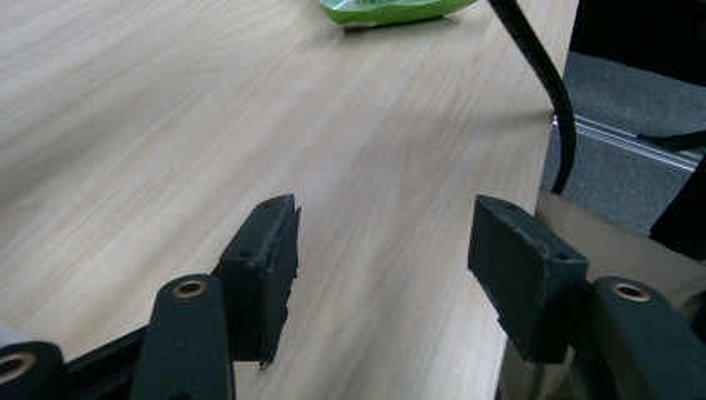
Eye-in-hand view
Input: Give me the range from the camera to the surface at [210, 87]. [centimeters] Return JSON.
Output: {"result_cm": 25.0}
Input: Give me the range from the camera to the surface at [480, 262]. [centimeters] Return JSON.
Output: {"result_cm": 9.9}
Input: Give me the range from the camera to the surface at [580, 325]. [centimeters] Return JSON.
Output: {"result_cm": 7.1}
